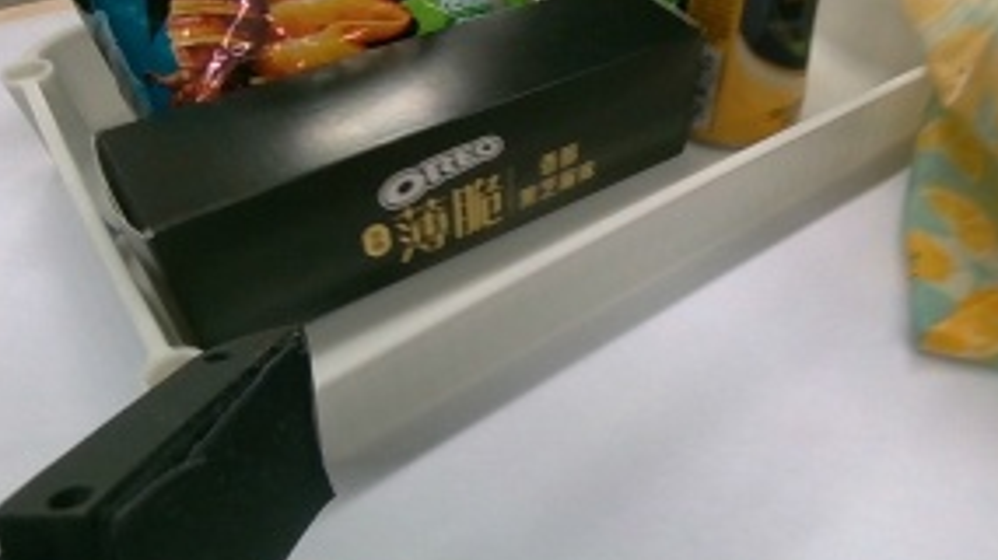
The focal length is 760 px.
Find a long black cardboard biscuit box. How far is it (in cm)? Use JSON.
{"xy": [299, 190], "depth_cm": 20.1}
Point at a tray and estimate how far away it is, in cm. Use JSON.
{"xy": [432, 348], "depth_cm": 19.9}
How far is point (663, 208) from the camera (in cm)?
22.8
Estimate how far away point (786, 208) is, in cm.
28.0
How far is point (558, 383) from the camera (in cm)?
22.8
